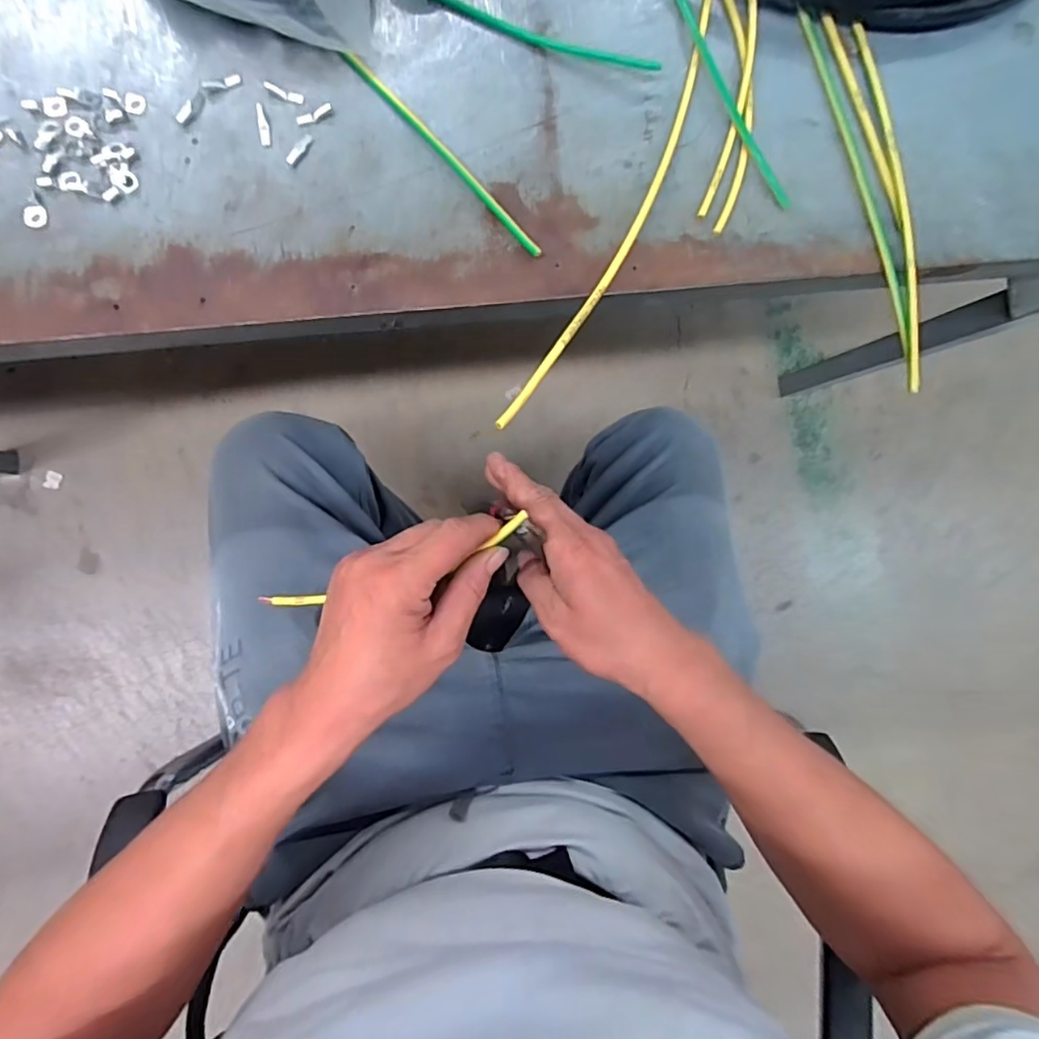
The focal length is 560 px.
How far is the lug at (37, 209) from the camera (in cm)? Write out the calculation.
Endpoints: (35, 192), (35, 230)
True span ≈ 2.7 cm
Apparent span = 230 - 192 = 38 px
Distance = focal length * true span / apparent span = 560 * 2.7 / 38 = 39.8 cm
